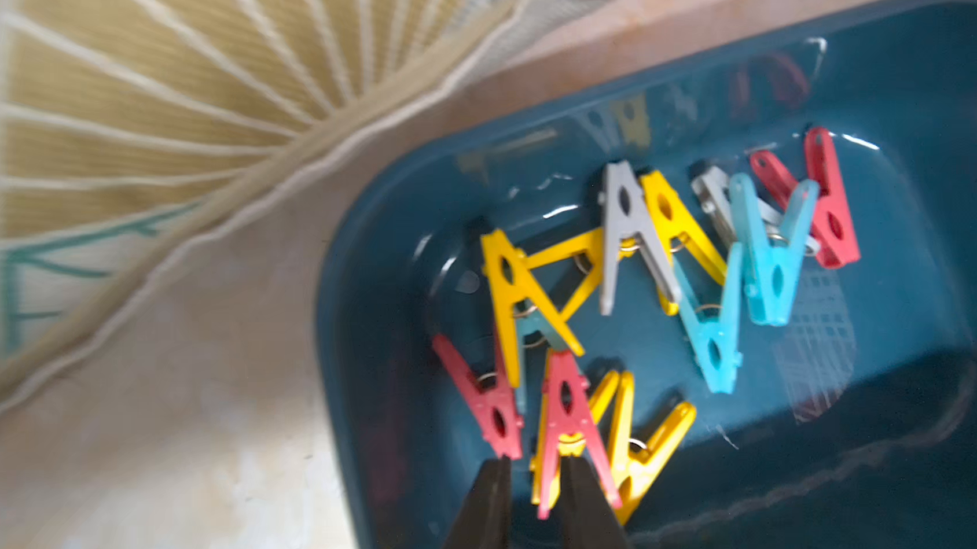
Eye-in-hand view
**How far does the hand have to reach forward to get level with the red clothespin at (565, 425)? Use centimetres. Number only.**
4.0

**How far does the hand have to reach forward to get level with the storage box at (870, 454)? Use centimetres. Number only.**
4.8

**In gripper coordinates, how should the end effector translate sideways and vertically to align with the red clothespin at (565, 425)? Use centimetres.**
1.3 right, 2.8 down

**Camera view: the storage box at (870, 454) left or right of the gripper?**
right

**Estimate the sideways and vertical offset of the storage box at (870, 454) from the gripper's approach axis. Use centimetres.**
14.2 right, 5.4 down

